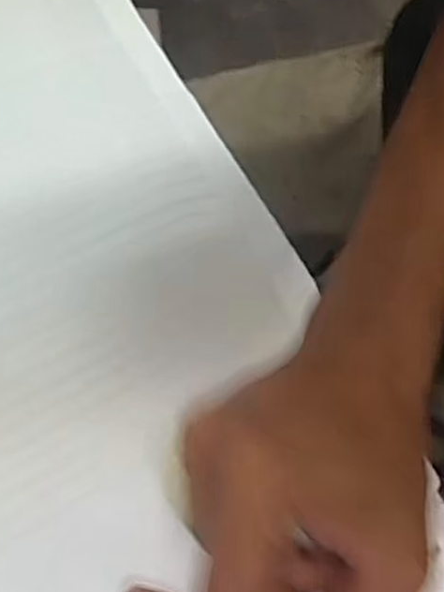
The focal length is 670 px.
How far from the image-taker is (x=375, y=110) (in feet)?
1.546

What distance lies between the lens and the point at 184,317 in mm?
365

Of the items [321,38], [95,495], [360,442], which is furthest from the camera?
[321,38]

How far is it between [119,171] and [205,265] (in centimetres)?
7.2

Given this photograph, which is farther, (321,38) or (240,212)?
(321,38)

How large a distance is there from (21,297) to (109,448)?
8.8cm

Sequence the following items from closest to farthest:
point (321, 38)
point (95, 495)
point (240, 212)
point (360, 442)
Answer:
point (360, 442) → point (95, 495) → point (240, 212) → point (321, 38)

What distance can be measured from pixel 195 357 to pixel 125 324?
4.0 centimetres

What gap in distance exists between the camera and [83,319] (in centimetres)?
35.4

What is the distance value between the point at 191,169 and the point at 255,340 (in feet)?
0.334

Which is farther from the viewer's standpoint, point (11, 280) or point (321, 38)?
point (321, 38)

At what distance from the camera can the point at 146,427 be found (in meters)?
0.353

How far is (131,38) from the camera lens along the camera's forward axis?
40.7 cm

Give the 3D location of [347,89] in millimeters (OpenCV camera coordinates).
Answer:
(90, -149, 475)

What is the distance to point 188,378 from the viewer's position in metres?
0.359

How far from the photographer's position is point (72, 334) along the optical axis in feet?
1.151

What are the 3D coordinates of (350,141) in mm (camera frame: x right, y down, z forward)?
(90, -110, 476)

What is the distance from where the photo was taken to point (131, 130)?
380 mm

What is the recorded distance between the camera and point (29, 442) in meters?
0.336

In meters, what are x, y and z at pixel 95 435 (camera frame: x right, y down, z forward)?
(-0.065, 0.068, 0.346)

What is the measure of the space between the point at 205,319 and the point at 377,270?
0.396 ft

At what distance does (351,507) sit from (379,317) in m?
0.068
